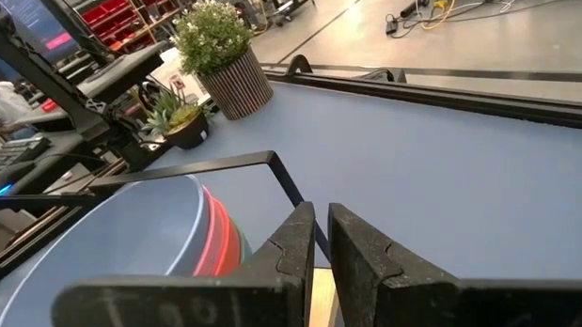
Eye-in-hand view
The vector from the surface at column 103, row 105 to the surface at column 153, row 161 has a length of 161 millimeters.
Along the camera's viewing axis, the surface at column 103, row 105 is 641 millimeters out.
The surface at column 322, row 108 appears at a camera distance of 564 millimeters.
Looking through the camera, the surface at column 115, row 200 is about 264 millimeters away.
